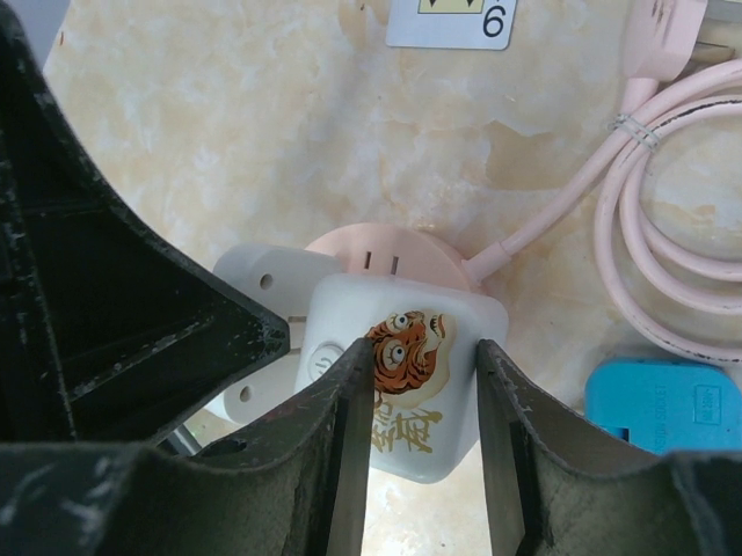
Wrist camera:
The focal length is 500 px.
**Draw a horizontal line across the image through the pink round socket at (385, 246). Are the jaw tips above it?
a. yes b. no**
b

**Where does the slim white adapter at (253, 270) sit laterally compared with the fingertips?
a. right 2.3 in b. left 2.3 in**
b

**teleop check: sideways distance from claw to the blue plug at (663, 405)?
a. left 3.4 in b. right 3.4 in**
b

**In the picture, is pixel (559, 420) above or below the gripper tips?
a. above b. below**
b

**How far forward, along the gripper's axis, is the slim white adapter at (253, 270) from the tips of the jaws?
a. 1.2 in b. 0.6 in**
a

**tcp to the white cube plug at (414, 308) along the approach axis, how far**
0.3 in

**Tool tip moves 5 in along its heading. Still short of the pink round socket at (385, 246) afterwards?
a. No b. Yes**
a

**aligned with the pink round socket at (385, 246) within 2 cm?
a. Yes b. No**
b

